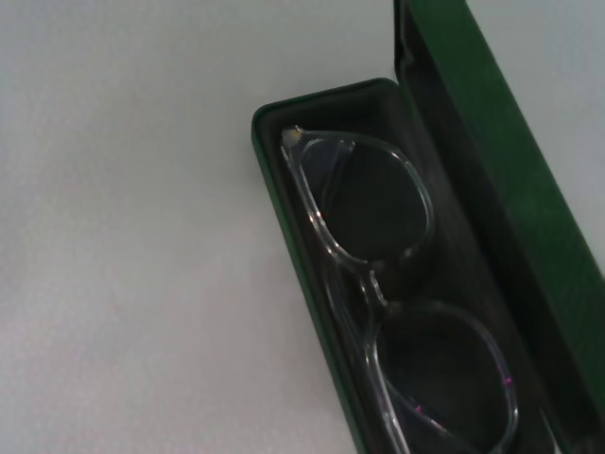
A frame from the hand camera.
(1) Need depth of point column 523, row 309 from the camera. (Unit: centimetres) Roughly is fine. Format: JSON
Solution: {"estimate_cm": 17}
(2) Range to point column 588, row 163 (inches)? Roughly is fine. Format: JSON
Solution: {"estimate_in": 10}
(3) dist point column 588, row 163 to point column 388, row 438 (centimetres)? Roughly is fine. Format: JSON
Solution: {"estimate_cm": 15}
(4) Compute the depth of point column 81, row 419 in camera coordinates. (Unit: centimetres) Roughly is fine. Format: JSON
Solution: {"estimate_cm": 19}
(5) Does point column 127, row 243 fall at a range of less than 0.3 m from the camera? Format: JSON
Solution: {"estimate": true}
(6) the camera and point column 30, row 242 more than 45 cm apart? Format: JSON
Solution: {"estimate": false}
